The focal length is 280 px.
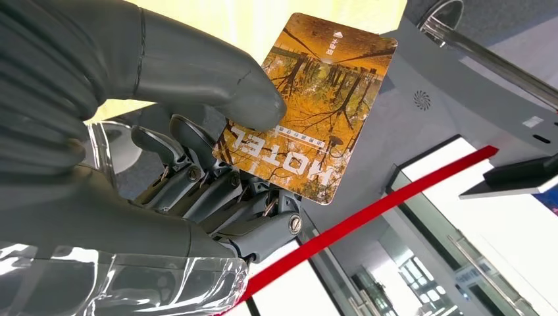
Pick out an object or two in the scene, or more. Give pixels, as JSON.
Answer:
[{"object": "room key card", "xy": [308, 105]}]

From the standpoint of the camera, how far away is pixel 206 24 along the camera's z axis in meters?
0.31
